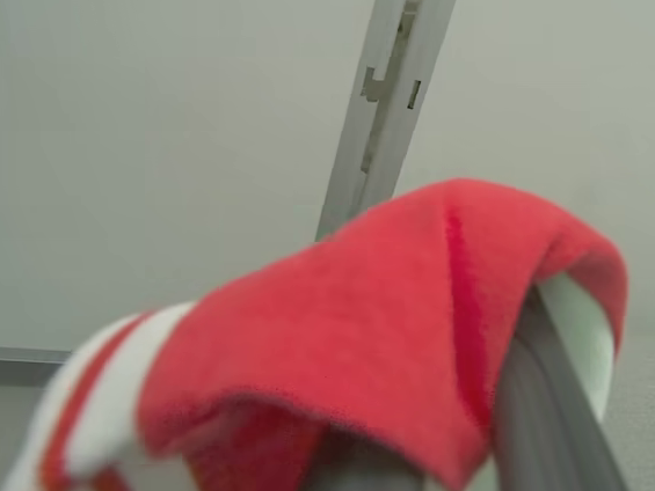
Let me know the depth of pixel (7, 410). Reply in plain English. From the lens, pixel (7, 410) is about 75.7 centimeters away.
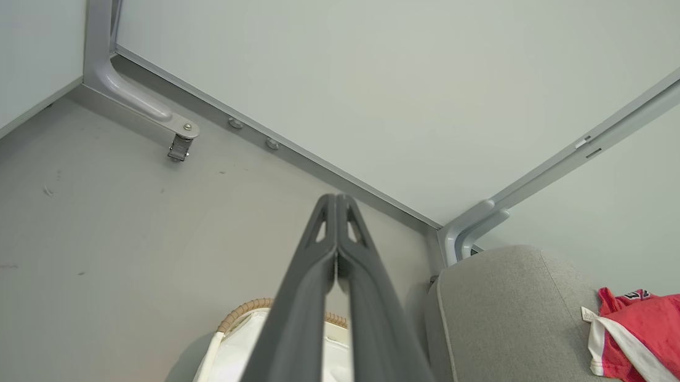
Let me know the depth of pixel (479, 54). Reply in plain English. From the lens, pixel (479, 54) is about 55.8 centimeters away.
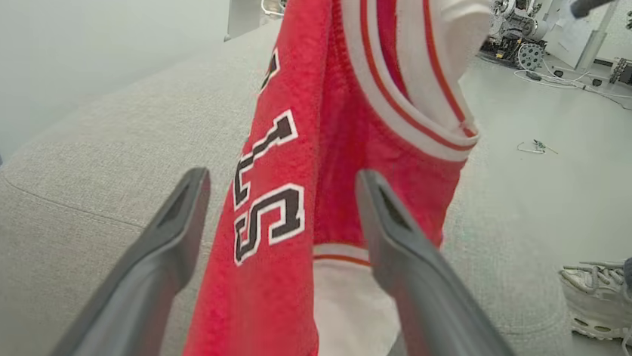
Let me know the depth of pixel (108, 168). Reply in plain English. From the lens, pixel (108, 168) is about 30.4 centimeters away.
